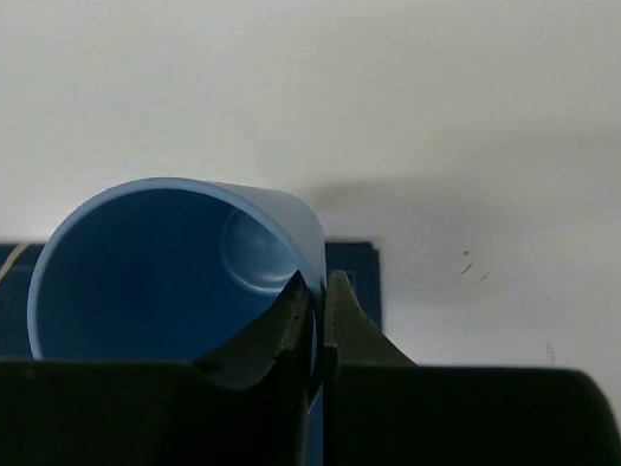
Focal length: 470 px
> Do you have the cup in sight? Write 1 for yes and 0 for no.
1
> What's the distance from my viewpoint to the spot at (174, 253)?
19.2 centimetres
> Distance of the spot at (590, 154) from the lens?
32.5 centimetres
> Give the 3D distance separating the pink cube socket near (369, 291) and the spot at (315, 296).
no pink cube socket in view
